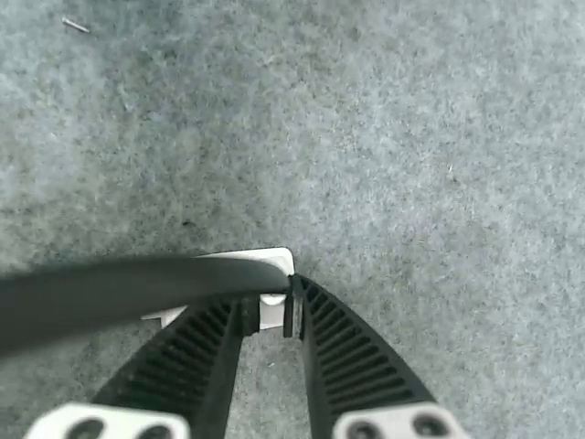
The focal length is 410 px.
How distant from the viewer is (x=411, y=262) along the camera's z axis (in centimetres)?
19.1

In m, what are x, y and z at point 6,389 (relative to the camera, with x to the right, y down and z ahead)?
(-0.107, 0.061, 0.148)

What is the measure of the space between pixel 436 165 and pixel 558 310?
102 millimetres

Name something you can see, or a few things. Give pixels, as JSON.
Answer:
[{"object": "small white two-prong plug", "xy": [272, 315]}]

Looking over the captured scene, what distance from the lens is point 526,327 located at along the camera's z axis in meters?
0.208

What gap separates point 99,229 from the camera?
0.156m

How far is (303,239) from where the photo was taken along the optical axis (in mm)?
177

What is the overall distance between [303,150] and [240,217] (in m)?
0.040

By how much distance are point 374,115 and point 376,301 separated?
0.084 m

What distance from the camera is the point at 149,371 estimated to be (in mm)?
86

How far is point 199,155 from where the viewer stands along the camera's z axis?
0.166 metres

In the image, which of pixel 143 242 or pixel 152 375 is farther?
pixel 143 242

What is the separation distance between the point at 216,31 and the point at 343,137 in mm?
68

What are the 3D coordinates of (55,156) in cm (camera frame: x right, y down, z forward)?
(-9.1, -2.3, 15.3)

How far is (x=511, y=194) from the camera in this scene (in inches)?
8.13

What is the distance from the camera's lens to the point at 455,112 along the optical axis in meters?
0.198

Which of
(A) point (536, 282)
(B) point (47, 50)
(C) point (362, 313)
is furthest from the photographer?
(A) point (536, 282)

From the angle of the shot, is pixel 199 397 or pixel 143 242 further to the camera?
pixel 143 242
